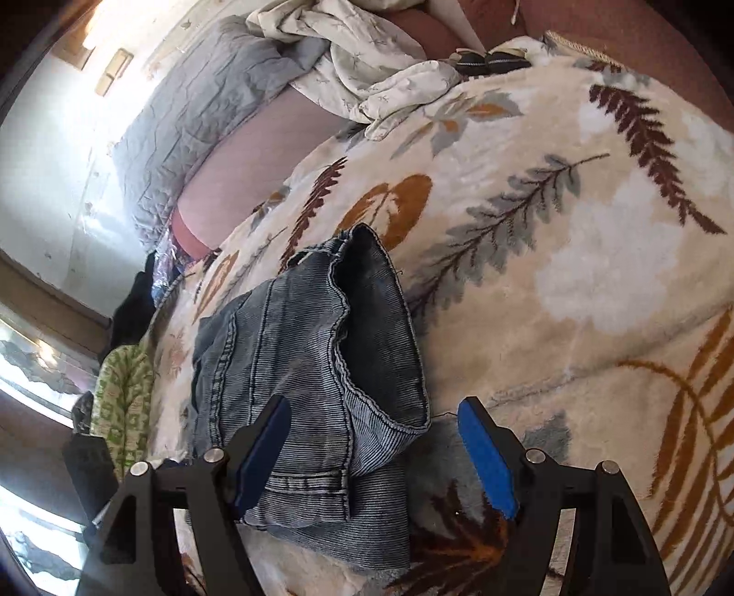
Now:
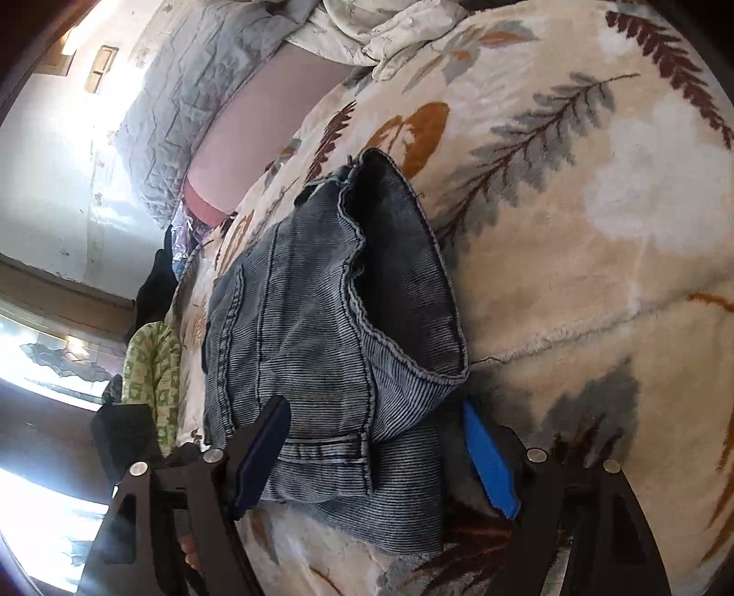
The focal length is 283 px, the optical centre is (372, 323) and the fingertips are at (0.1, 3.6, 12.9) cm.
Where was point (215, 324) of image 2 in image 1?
[207, 366]
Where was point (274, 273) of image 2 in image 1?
[267, 327]
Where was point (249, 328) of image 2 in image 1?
[242, 375]
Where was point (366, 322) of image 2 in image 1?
[350, 382]
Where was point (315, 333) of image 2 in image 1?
[303, 385]
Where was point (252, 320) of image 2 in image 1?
[246, 368]
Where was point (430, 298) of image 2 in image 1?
[402, 363]
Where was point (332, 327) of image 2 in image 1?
[318, 380]
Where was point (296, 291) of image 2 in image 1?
[286, 346]
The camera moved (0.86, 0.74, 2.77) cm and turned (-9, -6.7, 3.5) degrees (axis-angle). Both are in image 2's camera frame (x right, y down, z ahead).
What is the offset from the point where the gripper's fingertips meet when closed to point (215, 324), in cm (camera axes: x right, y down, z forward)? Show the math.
Same point in image 1: (207, 366)
Lens distortion: too large to triangulate
Estimated depth ≈ 18.2 cm
Right of the camera ≈ -11.4 cm
Down from the camera ≈ 0.1 cm
From the fingertips = (right, down, depth) − fingertips = (-11.4, 0.1, 18.2) − (0.1, 3.6, 12.9) = (-11.5, -3.5, 5.3) cm
If I closed now, would that point be between the fingertips? no
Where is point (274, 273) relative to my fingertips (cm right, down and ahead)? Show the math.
Same point in image 1: (267, 327)
Lens distortion: small
With the camera's turn undone = (267, 327) rotated by (9, 6.7, -3.5) degrees = (302, 288)
Shift in x = 302 − 274 = 28 px
Pixels from centre = 302 − 372 = -70 px
Depth = (focal length × move right − pixels from centre × move ahead) ÷ shift = (283 × 0.86 − (-70) × 2.77) ÷ 28 = (243.38 − (-193.9)) ÷ 28 = 437.28 ÷ 28 = 15.6 cm
Right of the camera ≈ -5.7 cm
Down from the camera ≈ -2.9 cm
From the fingertips = (right, down, depth) − fingertips = (-5.7, -2.9, 15.6) − (0.1, 3.6, 12.9) = (-5.8, -6.5, 2.7) cm
If I closed now, would that point be between the fingertips? no
